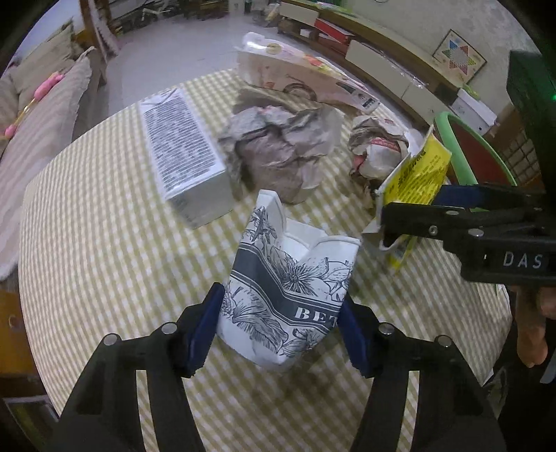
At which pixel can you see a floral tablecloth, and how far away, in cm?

Not in view

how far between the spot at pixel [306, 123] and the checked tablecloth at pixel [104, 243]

17.7 cm

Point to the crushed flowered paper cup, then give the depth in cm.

[288, 289], 10.6 cm

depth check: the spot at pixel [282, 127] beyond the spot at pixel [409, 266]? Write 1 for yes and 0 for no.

0

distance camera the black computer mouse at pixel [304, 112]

Can't see any black computer mouse

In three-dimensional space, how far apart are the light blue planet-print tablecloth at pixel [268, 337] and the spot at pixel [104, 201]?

Not visible

